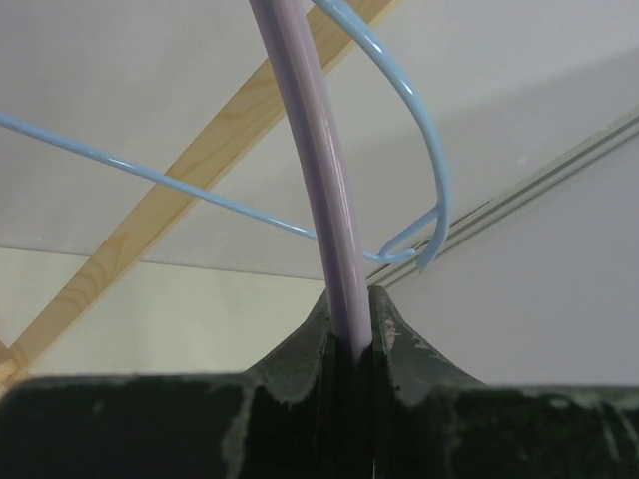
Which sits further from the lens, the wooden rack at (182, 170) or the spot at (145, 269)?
the spot at (145, 269)

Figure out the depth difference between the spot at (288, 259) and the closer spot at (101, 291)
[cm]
roughly 41.7 cm

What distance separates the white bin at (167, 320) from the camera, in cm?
not in view

